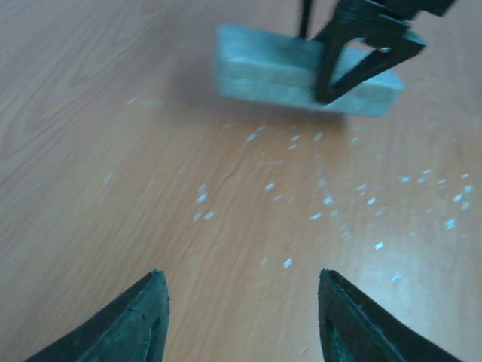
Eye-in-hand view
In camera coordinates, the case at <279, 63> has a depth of 8.9 in.
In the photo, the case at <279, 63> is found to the right of the gripper.
